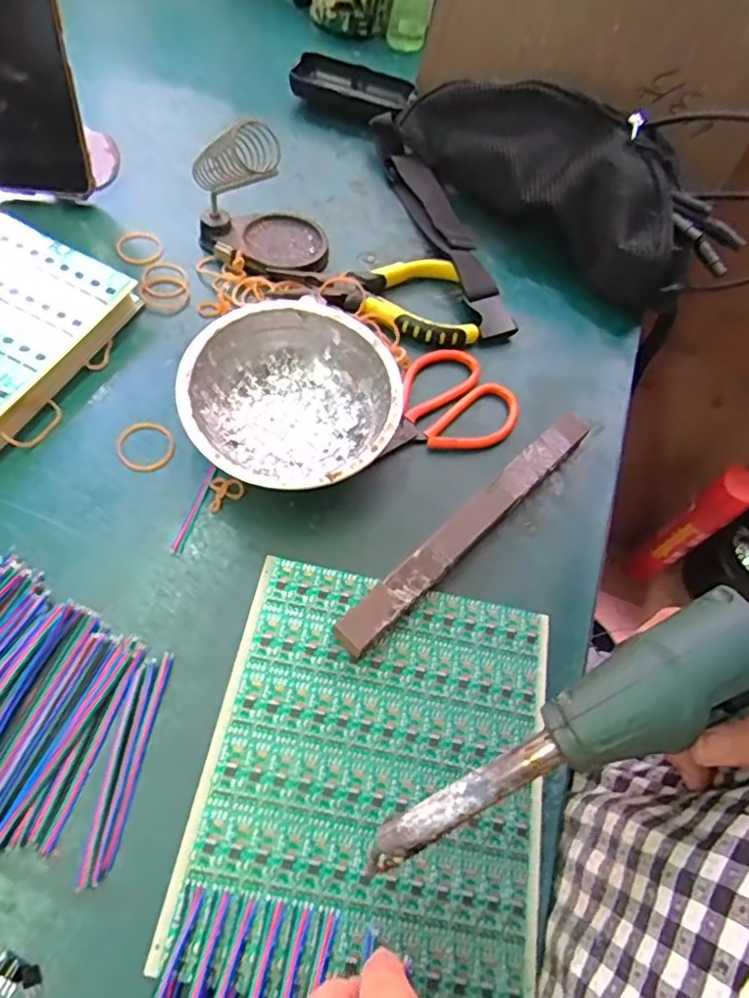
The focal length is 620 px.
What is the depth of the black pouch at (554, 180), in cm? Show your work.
Edge pixels: (460, 81), (718, 276)
True size ≈ 25.8 cm
Apparent size = √((718 - 460)² + (276 - 81)²) = 323 px
Distance from the camera = focal length × true size / apparent size = 620 × 25.8 / 323 = 49.5 cm
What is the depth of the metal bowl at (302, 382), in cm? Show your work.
Edge pixels: (175, 399), (404, 399)
True size ≈ 14.0 cm
Apparent size = 404 - 175 = 229 px
Distance from the camera = focal length × true size / apparent size = 620 × 14.0 / 229 = 37.9 cm
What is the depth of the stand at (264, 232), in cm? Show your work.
Edge pixels: (239, 120), (317, 273)
True size ≈ 12.5 cm
Apparent size = √((317 - 239)² + (273 - 120)²) = 172 px
Distance from the camera = focal length × true size / apparent size = 620 × 12.5 / 172 = 45.1 cm
